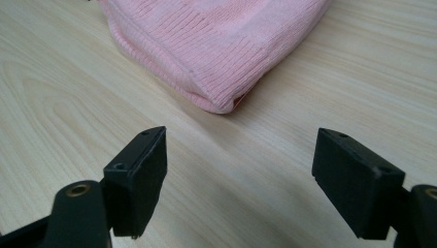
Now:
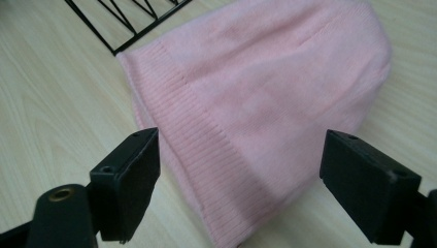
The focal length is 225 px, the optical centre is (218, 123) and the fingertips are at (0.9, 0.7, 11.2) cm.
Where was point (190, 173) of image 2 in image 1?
[176, 54]
